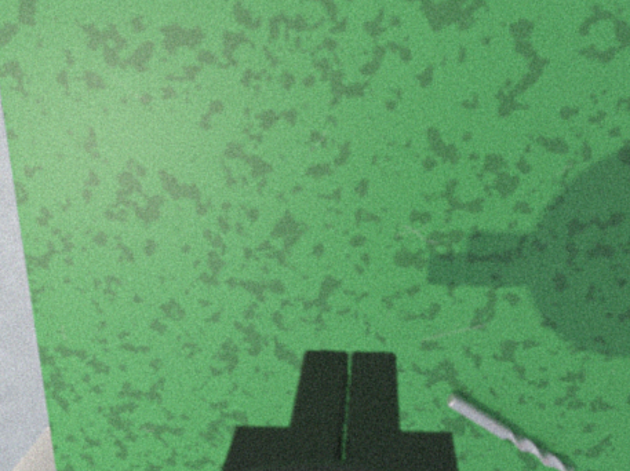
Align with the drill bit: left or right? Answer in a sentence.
Relative to the end effector, the drill bit falls on the right.
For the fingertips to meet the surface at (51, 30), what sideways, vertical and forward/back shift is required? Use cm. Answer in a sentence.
Reaching the surface at (51, 30) means the fingers travel 9.6 cm left, 8.6 cm up and 4.8 cm forward.
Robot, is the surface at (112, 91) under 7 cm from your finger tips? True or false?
False
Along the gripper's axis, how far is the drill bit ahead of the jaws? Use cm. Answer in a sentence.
The approach depth from the fingertips to the drill bit is about 3.6 cm.
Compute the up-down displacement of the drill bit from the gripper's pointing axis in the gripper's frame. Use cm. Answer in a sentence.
On the wrist cam picture, the drill bit is away from where the fingers aim, vertically, by 6.4 cm down.
